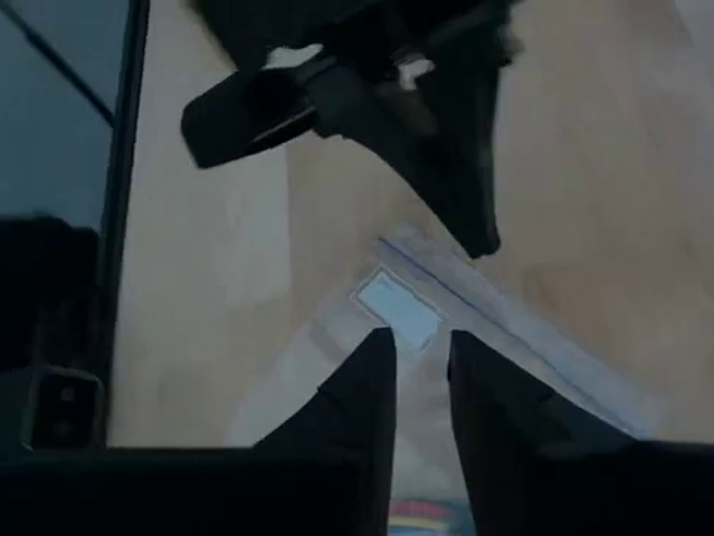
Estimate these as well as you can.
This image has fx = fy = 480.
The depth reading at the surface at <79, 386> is two hundred sixty-nine millimetres.
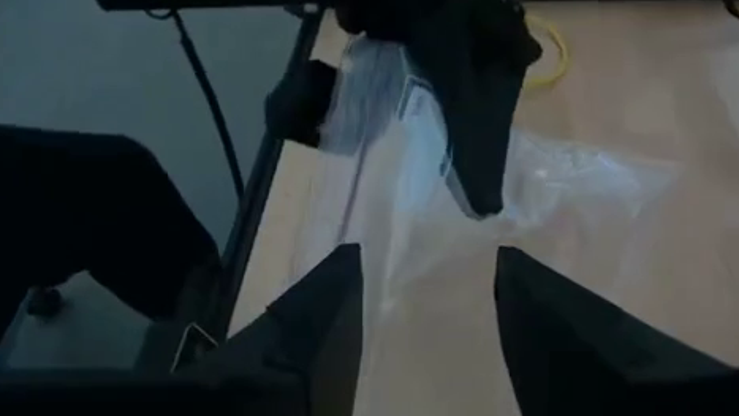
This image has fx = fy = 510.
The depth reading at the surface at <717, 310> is three hundred thirty millimetres.
